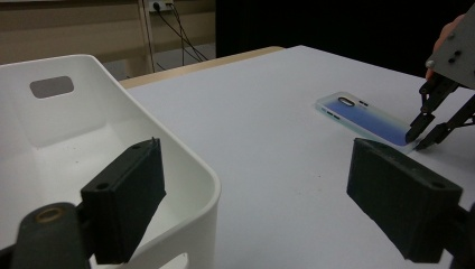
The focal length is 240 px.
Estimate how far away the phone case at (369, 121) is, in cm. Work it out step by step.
Physical span ≈ 15.4 cm
Opposite edges: (322, 98), (415, 144)
Span in the image = sqrt((415 - 322)^2 + (144 - 98)^2) = 104 px
Depth = focal length * physical span / span in the image = 240 * 15.4 / 104 = 35.5 cm
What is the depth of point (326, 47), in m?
1.167
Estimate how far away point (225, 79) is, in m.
0.484
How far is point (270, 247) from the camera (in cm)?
19.9
